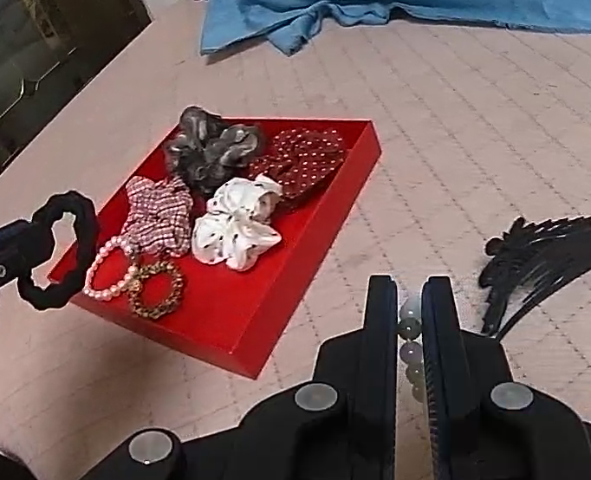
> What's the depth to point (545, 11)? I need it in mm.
504 millimetres
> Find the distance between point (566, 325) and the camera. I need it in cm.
29 centimetres
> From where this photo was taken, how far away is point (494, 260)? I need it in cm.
31 centimetres
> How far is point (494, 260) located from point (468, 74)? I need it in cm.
26 centimetres
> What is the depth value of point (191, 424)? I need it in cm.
34 centimetres
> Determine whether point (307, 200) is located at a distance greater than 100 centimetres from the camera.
no
